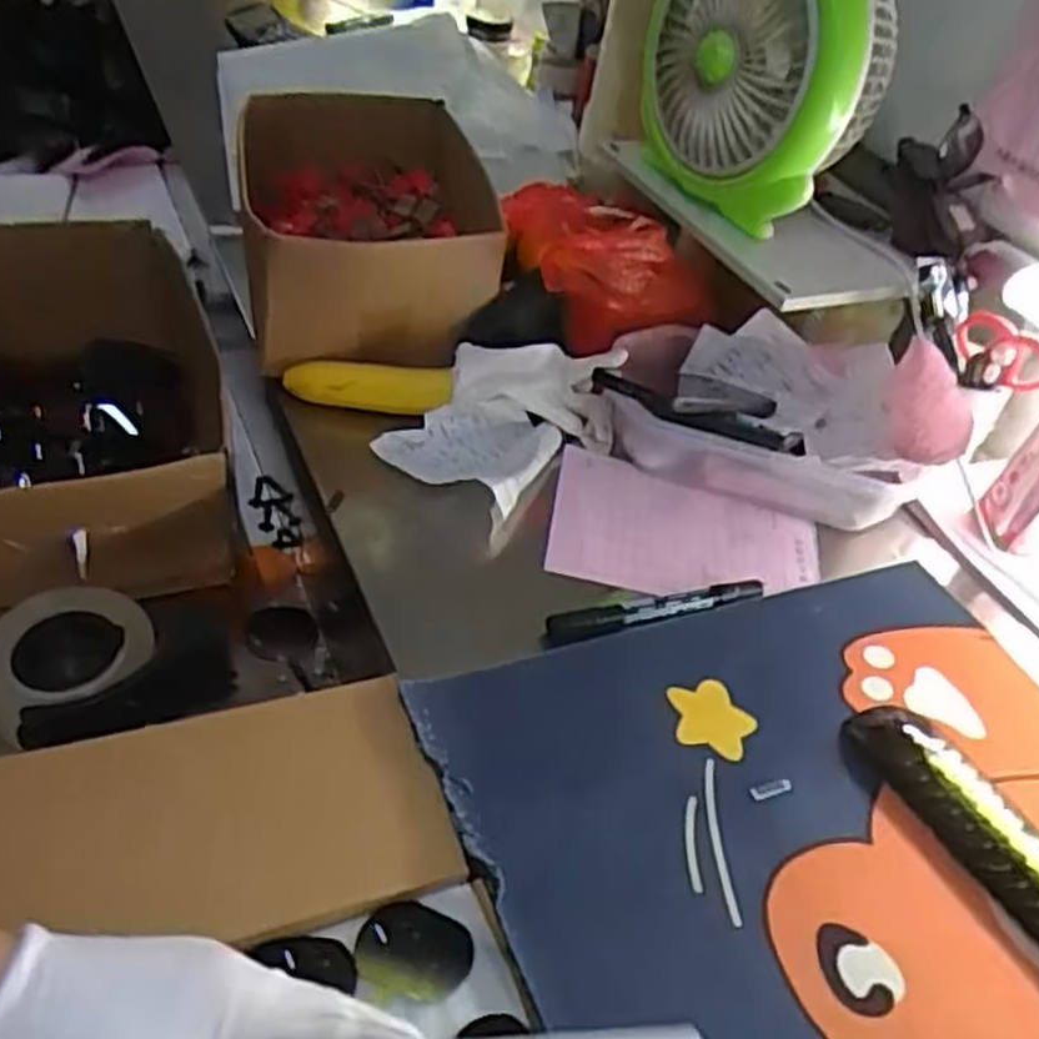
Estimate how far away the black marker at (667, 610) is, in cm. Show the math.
Edges: (543, 634), (758, 581)
Real span across the view ~ 15.5 cm
Apparent span = sqrt((758 - 543)**2 + (634 - 581)**2) = 221 px
Focal length ~ 950 px
Distance = focal length * real span / apparent span = 950 * 15.5 / 221 = 66.6 cm
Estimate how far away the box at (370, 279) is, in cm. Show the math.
Edges: (366, 94), (366, 362)
Real span across the view ~ 26.4 cm
Apparent span = 362 - 94 = 268 px
Distance = focal length * real span / apparent span = 950 * 26.4 / 268 = 93.6 cm
